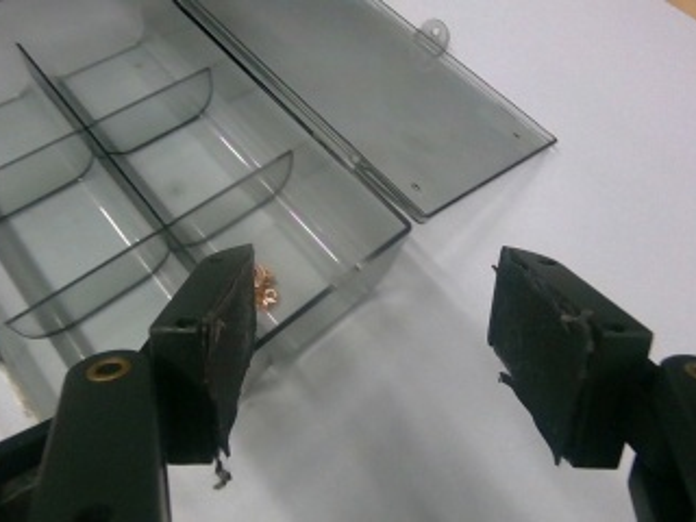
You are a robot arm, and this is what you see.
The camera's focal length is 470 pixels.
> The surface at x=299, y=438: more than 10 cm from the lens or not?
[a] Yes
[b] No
[a] Yes
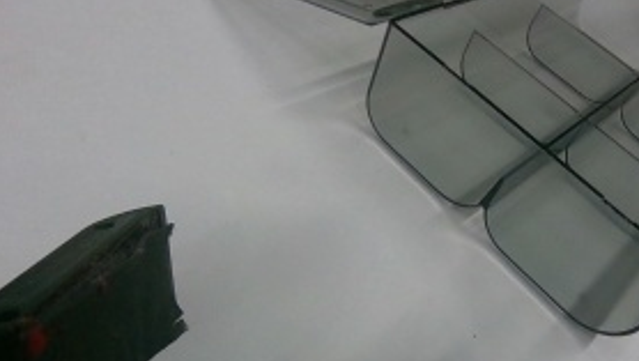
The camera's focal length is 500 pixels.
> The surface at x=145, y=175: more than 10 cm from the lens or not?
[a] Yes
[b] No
[a] Yes
